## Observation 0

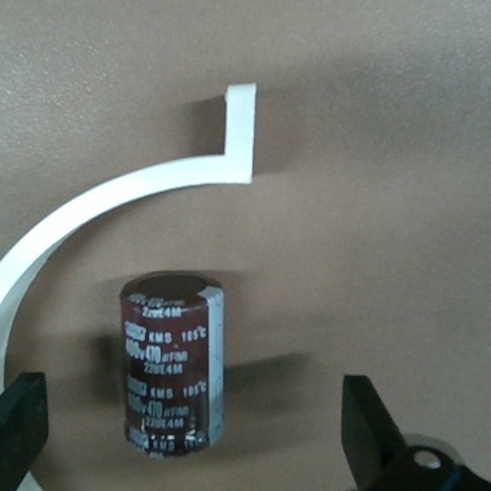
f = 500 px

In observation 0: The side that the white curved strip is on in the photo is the left.
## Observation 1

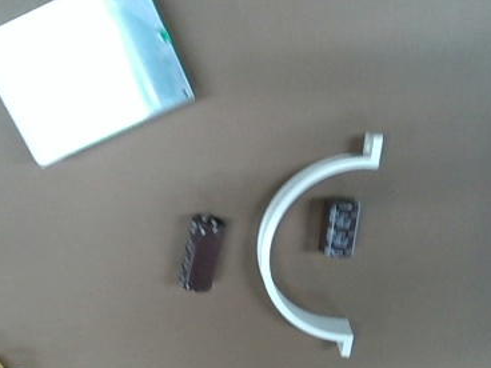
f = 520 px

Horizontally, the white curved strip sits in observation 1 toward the right.
